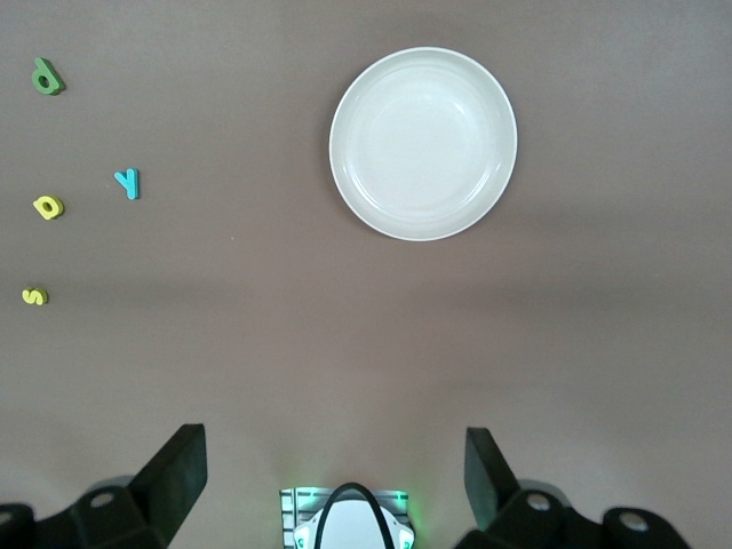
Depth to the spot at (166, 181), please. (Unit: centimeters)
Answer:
50.4 centimeters
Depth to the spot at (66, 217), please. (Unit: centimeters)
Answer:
52.0 centimeters
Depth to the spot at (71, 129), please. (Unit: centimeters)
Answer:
48.4 centimeters
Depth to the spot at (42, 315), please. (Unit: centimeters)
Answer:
56.8 centimeters
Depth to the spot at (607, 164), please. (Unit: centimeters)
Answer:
49.1 centimeters
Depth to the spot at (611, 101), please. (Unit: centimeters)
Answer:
46.8 centimeters
